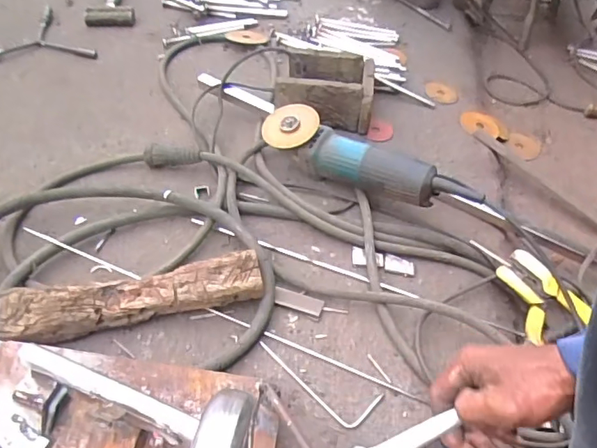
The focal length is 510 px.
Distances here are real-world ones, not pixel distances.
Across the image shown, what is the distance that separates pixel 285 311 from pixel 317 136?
261mm

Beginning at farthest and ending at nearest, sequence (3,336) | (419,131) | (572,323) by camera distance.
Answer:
(419,131), (572,323), (3,336)

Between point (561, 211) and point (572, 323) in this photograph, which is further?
point (561, 211)

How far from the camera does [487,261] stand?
690 millimetres

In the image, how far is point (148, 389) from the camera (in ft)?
1.635

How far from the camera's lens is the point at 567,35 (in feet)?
4.148

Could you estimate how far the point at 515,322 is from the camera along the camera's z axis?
2.213 feet

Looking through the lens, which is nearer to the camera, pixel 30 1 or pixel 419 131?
pixel 419 131

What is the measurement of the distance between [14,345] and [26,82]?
59.6 centimetres

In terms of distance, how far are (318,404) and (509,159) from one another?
611 mm

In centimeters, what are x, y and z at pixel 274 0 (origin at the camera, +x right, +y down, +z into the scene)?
(-5.4, -50.4, 116.9)

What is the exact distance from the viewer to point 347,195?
2.479ft

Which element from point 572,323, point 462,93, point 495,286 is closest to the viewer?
point 572,323

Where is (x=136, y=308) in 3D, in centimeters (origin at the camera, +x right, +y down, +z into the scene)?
(-18.1, 9.4, 57.1)

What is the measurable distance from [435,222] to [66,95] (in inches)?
26.30

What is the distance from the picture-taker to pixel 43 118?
853 millimetres

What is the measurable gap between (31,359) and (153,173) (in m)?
0.369

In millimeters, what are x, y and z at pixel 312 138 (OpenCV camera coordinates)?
(20, -121, 735)

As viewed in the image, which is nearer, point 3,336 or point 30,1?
point 3,336

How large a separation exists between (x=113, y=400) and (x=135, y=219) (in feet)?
1.033

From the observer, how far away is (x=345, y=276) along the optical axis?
66.5 centimetres

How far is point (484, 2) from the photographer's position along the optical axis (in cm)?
139.6

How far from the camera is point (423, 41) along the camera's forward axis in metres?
1.111
